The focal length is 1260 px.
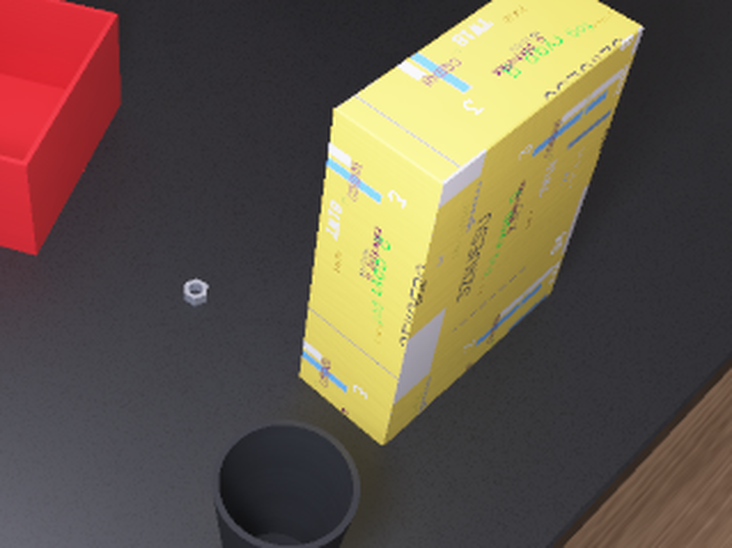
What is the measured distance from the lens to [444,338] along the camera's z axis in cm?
65.1

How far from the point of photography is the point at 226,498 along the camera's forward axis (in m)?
0.583

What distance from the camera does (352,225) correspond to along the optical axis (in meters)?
0.587

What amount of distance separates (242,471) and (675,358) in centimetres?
28.1

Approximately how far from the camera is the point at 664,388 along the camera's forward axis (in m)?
0.729

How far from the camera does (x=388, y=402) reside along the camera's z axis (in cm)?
65.2

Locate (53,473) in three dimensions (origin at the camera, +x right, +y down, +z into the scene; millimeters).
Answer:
(-160, 103, 648)

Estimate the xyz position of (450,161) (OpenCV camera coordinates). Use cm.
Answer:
(3.5, -4.7, 53.3)

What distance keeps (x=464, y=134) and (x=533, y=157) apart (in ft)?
0.196

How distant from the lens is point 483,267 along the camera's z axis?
632 mm

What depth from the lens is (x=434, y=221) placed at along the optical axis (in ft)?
1.781

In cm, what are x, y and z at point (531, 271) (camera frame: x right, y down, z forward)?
(8.9, -0.2, 70.3)

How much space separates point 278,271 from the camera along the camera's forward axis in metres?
0.749

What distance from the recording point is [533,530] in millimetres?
662
